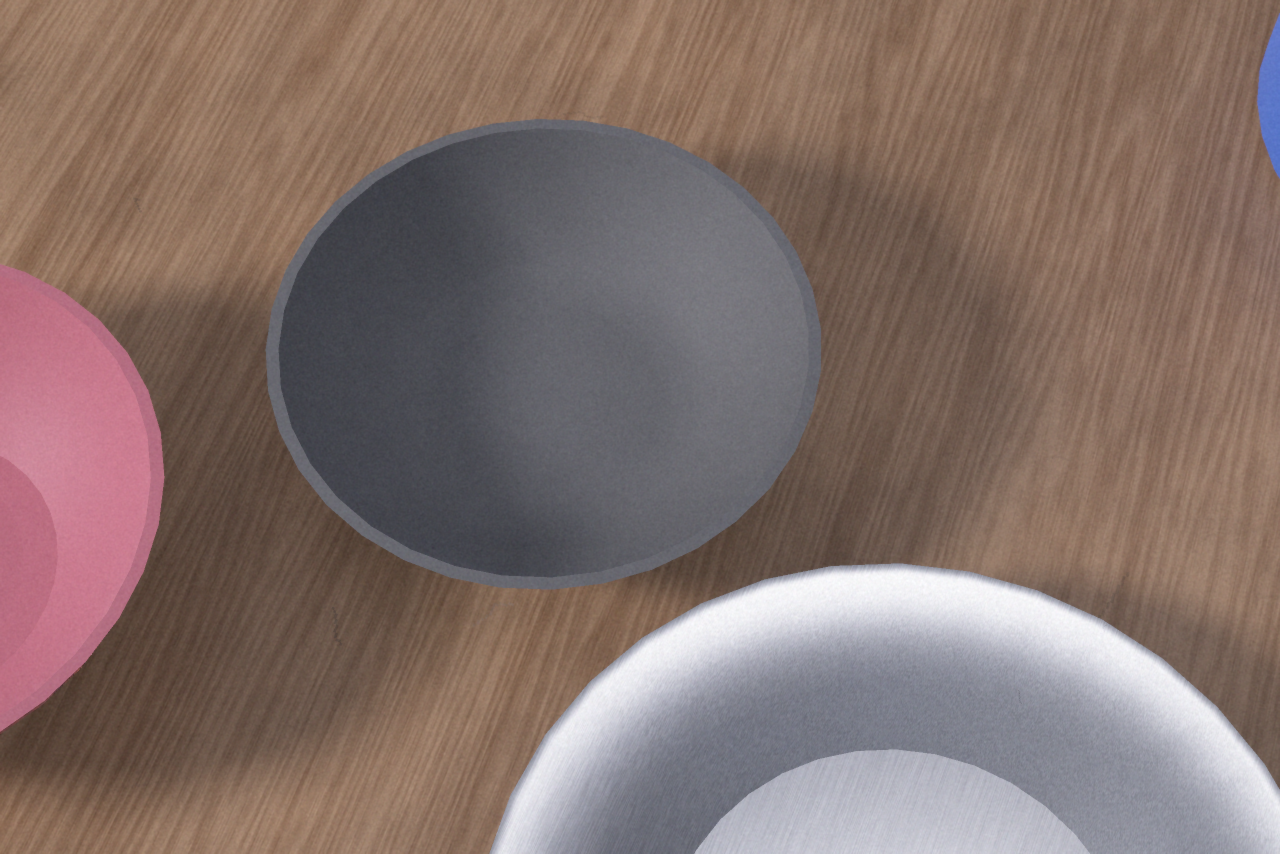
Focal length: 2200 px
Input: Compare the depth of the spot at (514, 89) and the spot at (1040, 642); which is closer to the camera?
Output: That would be the spot at (1040, 642).
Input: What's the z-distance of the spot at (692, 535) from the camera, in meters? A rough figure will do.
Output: Estimated at 0.49 metres.
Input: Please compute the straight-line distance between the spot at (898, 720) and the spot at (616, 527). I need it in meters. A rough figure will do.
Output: 0.08 metres
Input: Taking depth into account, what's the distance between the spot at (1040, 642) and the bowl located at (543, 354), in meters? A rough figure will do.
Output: They're about 0.14 metres apart.
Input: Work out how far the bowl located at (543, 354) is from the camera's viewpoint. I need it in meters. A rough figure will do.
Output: Maybe 0.55 metres.
